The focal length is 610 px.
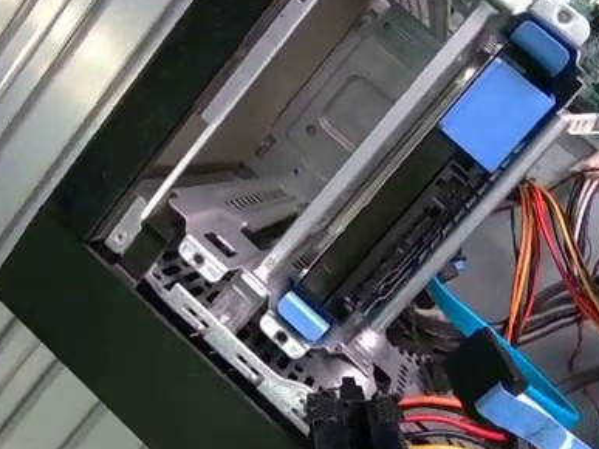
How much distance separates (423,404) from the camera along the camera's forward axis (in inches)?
6.76

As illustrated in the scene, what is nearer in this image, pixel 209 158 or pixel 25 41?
pixel 209 158

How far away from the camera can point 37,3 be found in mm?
376

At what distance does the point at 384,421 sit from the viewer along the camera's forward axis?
0.451ft

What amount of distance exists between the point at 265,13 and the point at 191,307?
9.0 cm

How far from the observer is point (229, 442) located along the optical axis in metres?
0.186

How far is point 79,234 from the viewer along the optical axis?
18.9 cm

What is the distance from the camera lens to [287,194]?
1.079 feet

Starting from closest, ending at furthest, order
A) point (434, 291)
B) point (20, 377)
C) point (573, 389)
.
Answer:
point (434, 291), point (573, 389), point (20, 377)

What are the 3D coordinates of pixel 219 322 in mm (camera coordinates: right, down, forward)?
(-24, 30, 188)

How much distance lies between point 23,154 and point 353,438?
325 millimetres

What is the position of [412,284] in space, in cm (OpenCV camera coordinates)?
(3.6, 1.9, 19.4)

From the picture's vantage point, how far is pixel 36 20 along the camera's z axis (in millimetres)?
378

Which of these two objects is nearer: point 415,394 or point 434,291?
point 434,291

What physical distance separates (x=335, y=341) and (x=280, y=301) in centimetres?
2.3

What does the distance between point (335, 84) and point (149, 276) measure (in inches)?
7.21

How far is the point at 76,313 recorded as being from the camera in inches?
7.58

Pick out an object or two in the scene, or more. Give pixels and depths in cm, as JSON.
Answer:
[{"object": "grey metal cage", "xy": [327, 116], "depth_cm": 34.0}, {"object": "disk", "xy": [397, 219], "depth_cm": 18.7}]
